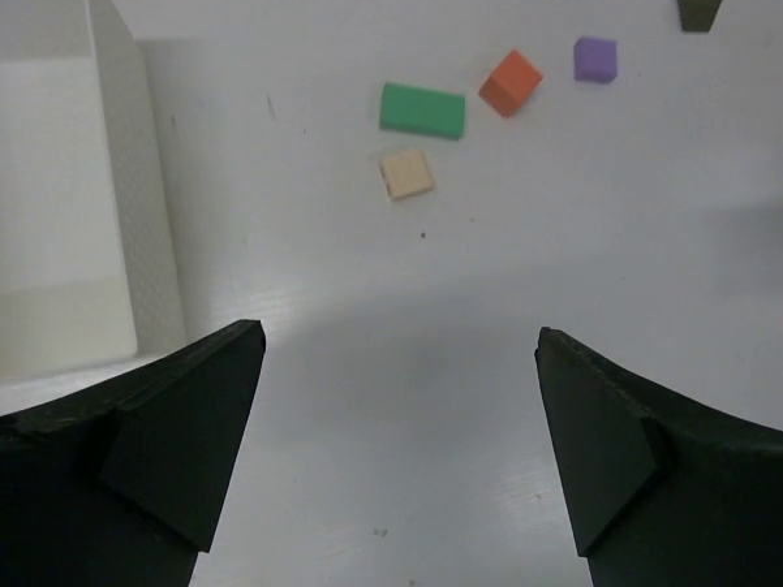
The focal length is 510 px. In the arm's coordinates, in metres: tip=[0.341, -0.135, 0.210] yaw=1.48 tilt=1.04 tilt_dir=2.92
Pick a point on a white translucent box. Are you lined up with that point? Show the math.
White translucent box: pixel (65, 208)
Going straight down, the gripper lands at: (340, 345)
Gap right in the picture ~ -0.172 m
Gap up in the picture ~ 0.081 m
Picture right, in the arm's axes = (cos(yaw), sin(yaw)) = (cos(1.48), sin(1.48)) = (0.091, 0.996)
Picture up, in the arm's axes = (-sin(yaw), cos(yaw)) = (-0.996, 0.091)
Move = gap right * picture right + gap up * picture up = -0.172 * (0.091, 0.996) + 0.081 * (-0.996, 0.091) = (-0.096, -0.164) m
Goal = tip + move = (0.341, -0.135) + (-0.096, -0.164) = (0.245, -0.299) m
Distance to move = sqrt((-0.096)**2 + (-0.164)**2) = 0.190 m
Lined up (within 0.02 m)? 0.190 >= 0.02, so no
